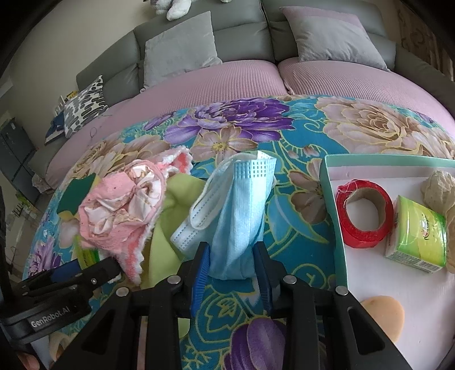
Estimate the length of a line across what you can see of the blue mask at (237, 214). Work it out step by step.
Real size ≈ 5.1 cm
Endpoints: (192, 205), (263, 220)
Apparent size = √((263 - 192)² + (220 - 205)²) = 73 px
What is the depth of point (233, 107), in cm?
26.9
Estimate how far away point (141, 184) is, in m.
0.126
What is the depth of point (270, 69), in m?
0.486
